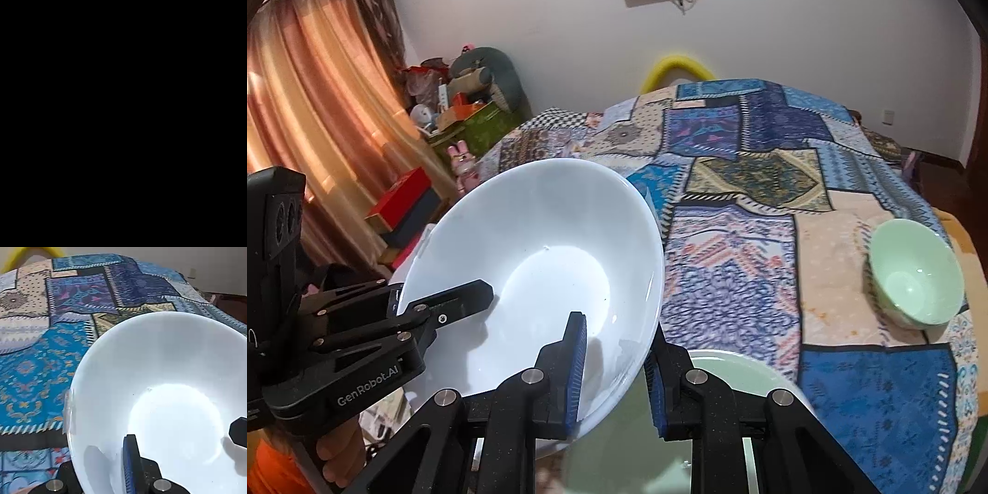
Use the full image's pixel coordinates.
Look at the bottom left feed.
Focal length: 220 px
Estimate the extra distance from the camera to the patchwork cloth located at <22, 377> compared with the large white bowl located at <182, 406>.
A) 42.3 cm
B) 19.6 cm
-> B)
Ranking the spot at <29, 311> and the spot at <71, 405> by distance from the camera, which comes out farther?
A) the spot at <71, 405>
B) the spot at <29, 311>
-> B)
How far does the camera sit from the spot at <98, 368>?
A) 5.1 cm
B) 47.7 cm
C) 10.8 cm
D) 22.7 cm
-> C)
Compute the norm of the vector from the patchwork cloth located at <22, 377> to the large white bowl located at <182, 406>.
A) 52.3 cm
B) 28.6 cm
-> B)
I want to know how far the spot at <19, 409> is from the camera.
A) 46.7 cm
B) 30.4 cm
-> B)
